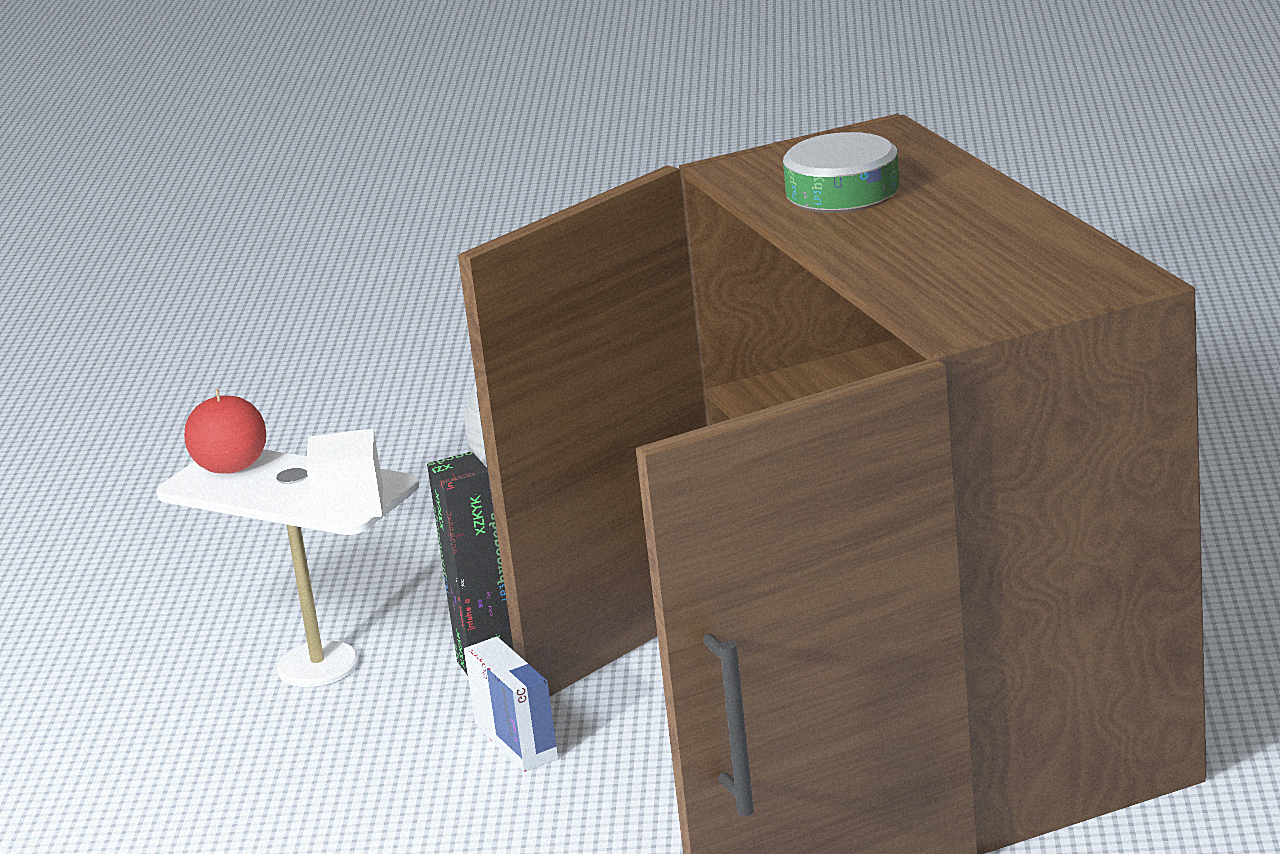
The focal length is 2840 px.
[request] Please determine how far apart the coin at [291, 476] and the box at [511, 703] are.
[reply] 0.3 m
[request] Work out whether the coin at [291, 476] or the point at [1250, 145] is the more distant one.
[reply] The point at [1250, 145]
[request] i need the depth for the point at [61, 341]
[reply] 3.1 m
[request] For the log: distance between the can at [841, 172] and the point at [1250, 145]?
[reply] 1.3 m
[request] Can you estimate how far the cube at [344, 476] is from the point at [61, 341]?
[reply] 1.0 m
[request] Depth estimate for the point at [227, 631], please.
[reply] 2.4 m
